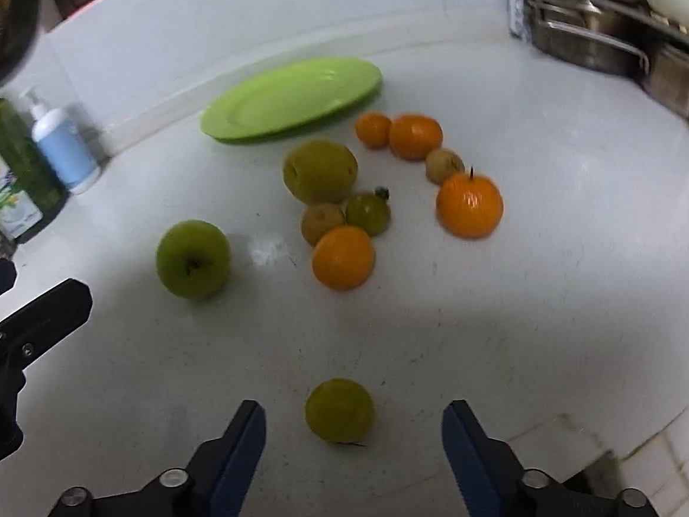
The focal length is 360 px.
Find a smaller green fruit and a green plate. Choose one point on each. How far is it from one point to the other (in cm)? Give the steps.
Smaller green fruit: at (366, 209), depth ≈ 21.6 cm
Green plate: at (287, 97), depth ≈ 39.9 cm
Offset in the image plane ≈ 22.5 cm
Depth offset = 39.9 - 21.6 = 18.3 cm
Total distance = √(offset in the image plane² + depth offset²) = √(22.5² + 18.3²) = 29.0 cm
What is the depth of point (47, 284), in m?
0.293
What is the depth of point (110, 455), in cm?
17.3
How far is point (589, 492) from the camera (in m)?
0.125
